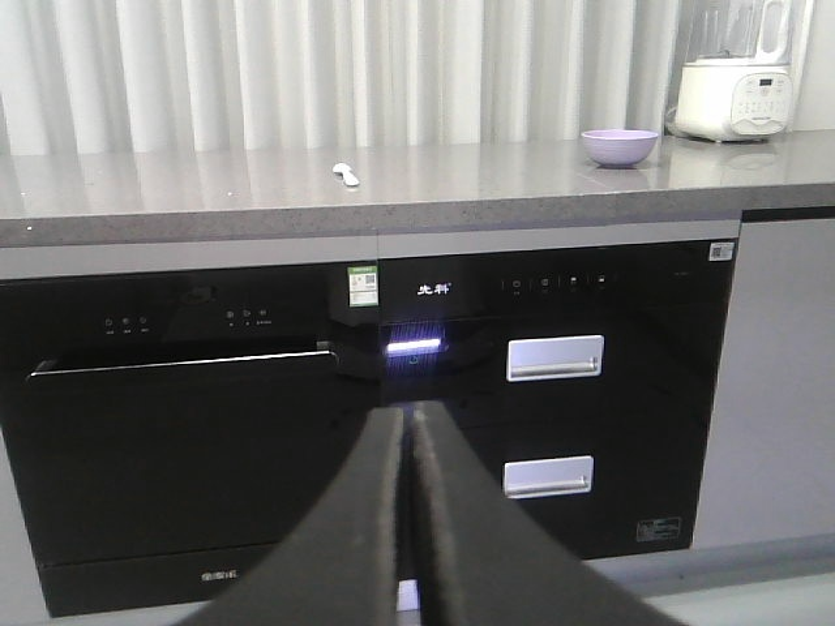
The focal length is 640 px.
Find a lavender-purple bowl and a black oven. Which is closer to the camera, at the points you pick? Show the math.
Lavender-purple bowl: pixel (616, 146), depth ≈ 113.4 cm
Black oven: pixel (184, 410), depth ≈ 100.9 cm
Comparison: 100.9 < 113.4
Answer: black oven
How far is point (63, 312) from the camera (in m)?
0.940
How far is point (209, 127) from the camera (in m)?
1.501
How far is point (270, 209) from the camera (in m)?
0.926
